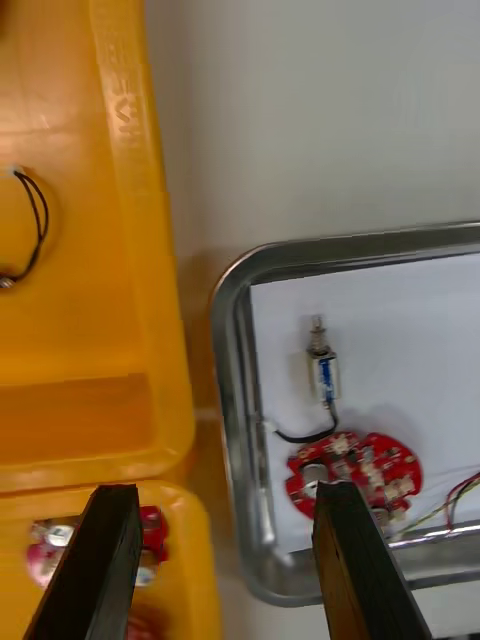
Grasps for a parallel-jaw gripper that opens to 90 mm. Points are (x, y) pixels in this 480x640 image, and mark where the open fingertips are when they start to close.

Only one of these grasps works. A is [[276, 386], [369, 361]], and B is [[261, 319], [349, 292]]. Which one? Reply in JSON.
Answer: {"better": "A", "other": "misses"}

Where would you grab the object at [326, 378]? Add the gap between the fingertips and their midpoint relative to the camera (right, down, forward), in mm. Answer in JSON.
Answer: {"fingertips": [[274, 395], [370, 357]], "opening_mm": 63, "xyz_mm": [57, 41, 242]}

